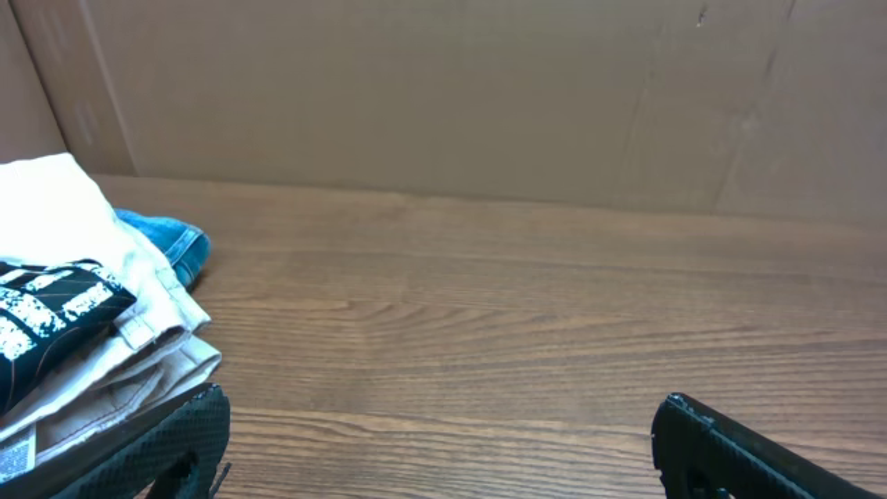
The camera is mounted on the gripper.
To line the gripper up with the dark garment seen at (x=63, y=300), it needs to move 20 centimetres left.
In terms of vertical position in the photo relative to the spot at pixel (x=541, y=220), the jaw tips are further down.
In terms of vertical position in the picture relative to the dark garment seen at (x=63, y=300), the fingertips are further down.
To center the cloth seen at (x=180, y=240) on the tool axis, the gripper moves 23 centimetres left and 9 centimetres down.
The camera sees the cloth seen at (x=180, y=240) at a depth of 38 centimetres.
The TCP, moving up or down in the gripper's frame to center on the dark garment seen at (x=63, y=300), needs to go 5 centimetres down.
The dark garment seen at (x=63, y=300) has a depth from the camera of 23 centimetres.
